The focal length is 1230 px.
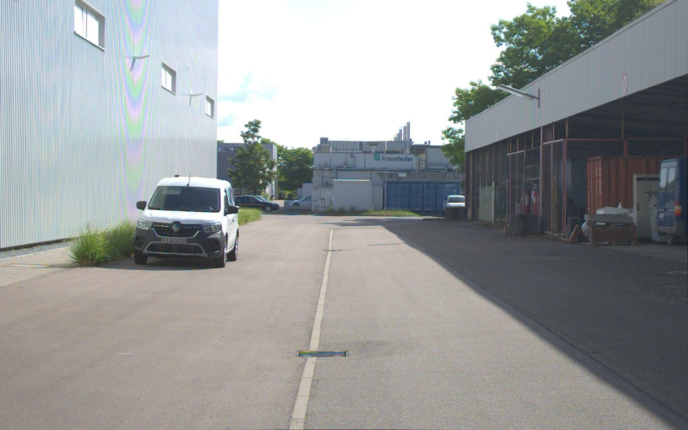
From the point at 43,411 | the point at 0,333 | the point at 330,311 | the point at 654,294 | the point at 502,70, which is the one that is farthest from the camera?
the point at 502,70

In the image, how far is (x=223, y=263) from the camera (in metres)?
26.0

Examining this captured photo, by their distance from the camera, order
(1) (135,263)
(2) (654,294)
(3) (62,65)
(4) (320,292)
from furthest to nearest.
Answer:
(3) (62,65), (1) (135,263), (4) (320,292), (2) (654,294)

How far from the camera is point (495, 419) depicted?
8402 mm

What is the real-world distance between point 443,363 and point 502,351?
33.2 inches

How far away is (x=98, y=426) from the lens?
26.4 feet

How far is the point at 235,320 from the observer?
1507cm

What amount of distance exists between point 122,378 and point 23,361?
130 cm

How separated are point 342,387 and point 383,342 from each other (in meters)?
3.21

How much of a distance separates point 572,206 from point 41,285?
1080 inches

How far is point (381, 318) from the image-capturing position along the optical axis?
1560cm

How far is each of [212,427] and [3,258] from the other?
16.5 meters

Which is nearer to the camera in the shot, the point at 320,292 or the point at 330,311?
the point at 330,311

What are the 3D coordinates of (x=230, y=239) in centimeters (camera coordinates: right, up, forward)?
(-217, -56, 2410)

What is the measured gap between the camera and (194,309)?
16217 millimetres

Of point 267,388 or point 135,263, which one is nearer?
point 267,388

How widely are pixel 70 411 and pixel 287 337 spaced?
17.5 feet

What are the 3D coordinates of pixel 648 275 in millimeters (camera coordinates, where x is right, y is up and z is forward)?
(5452, -1151, 21821)

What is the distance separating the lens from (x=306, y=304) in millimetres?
17502

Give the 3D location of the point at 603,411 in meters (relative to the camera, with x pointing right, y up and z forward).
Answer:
(1.83, -1.40, 8.62)

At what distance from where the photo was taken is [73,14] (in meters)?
31.1

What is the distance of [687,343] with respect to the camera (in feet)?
39.9
